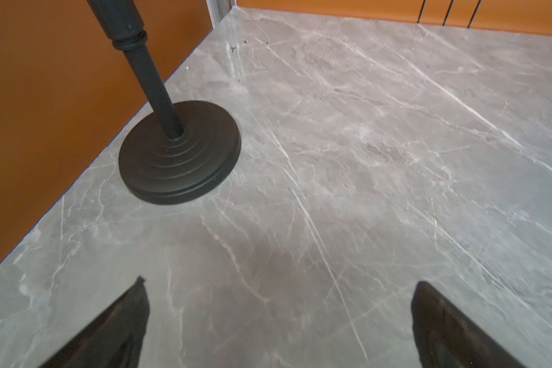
**Question:** Is the black microphone stand at (x=180, y=152) less than 30 centimeters from the gripper's fingertips?
A. Yes
B. No
**Answer:** A.

